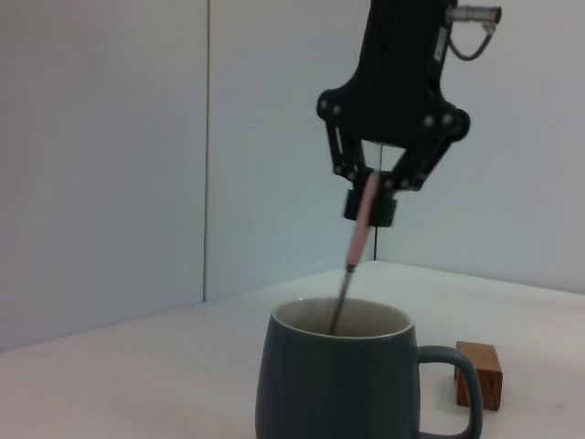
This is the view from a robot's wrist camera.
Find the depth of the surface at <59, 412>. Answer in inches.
15.6
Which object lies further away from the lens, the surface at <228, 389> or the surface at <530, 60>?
surface at <530, 60>
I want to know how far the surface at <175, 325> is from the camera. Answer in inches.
23.9
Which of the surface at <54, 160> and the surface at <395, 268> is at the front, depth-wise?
surface at <54, 160>
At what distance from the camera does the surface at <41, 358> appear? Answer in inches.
19.5
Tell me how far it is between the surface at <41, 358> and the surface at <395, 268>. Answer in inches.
25.0
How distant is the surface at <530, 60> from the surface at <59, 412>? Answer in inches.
31.9
